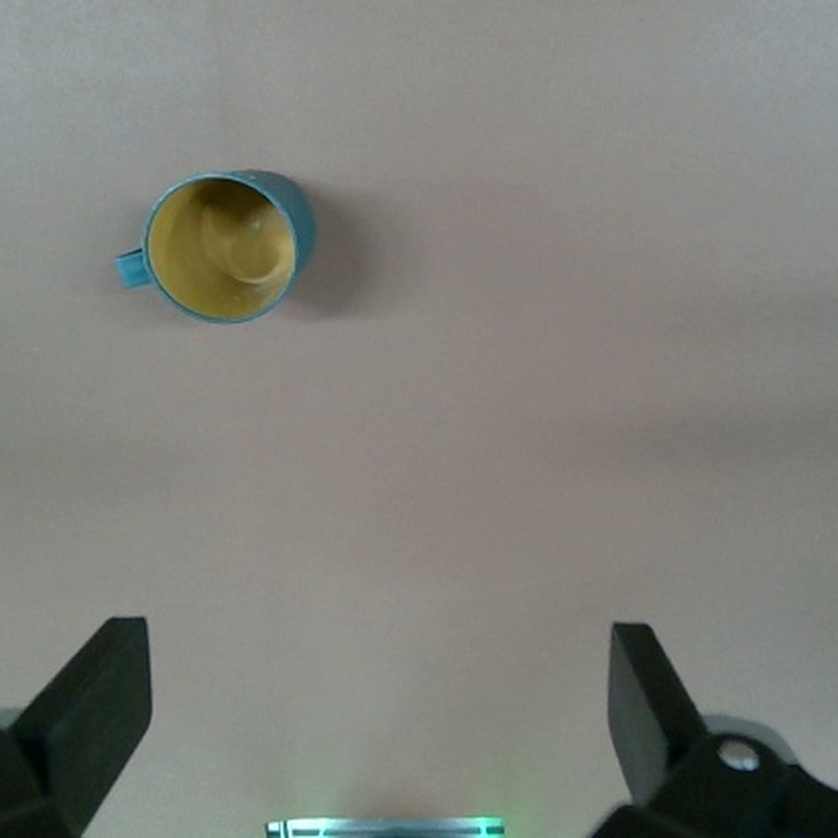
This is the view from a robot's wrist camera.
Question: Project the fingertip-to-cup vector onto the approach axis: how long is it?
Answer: About 14.3 in along the axis.

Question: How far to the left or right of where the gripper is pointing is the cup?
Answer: Roughly 4.9 in to the left.

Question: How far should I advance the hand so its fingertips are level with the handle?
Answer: 11.8 in.

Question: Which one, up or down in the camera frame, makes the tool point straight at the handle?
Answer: Nudge it up.

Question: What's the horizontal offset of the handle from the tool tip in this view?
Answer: It comes to 6.4 in to the left.

